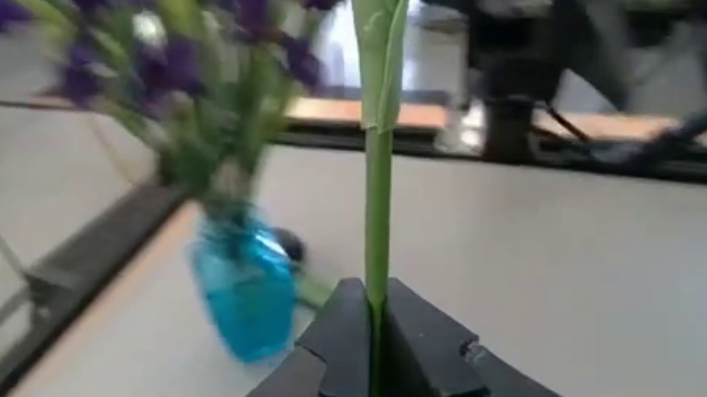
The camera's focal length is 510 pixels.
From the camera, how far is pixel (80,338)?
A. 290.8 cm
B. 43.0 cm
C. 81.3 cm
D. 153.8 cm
B.
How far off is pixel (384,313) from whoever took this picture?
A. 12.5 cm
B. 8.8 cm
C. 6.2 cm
B.
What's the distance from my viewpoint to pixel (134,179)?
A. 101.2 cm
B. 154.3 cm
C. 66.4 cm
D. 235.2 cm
D.
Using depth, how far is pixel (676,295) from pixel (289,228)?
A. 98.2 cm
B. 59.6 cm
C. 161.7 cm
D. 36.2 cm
D.
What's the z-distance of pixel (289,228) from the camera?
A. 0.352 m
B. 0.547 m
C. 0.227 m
B.
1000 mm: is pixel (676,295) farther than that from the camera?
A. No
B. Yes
A.
